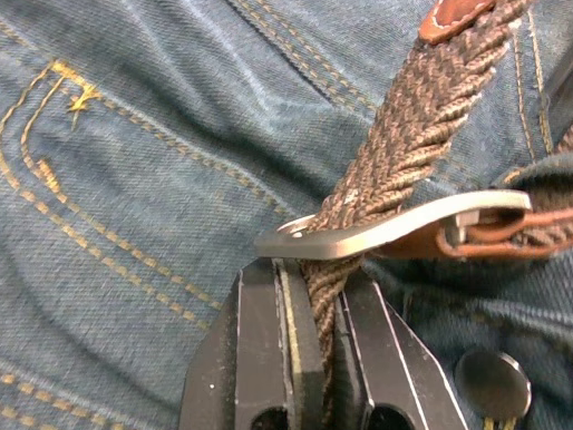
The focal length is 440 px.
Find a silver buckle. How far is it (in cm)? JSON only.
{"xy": [463, 209], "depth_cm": 6.6}
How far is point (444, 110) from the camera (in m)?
0.070
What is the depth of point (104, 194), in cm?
11.0
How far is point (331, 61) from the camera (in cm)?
14.9
